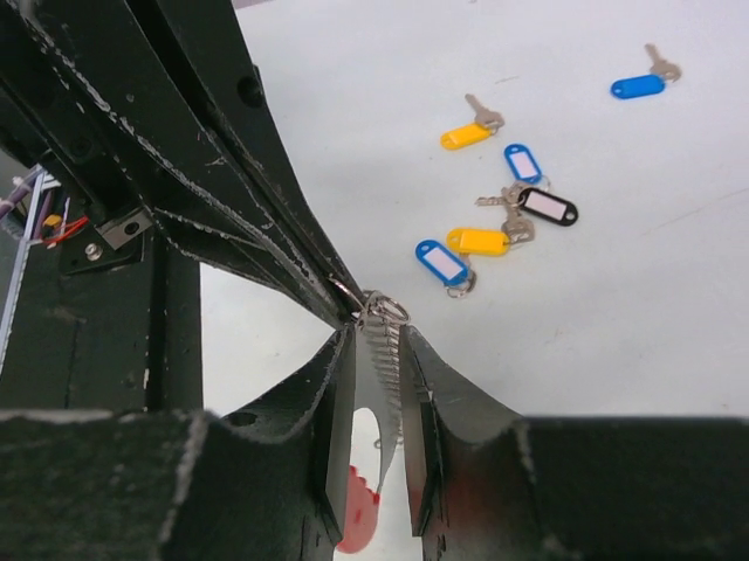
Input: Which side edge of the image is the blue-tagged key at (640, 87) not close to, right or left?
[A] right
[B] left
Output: [B] left
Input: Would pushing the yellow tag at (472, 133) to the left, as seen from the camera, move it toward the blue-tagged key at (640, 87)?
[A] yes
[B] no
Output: [B] no
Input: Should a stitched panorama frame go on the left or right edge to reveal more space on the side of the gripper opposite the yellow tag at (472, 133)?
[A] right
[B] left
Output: [B] left
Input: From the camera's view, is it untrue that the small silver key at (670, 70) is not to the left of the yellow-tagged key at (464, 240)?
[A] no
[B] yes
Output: [A] no
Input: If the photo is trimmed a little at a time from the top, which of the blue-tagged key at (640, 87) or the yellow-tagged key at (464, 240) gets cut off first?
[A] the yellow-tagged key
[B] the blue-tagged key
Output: [B] the blue-tagged key
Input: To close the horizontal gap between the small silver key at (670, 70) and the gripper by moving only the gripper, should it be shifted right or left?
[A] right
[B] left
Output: [A] right
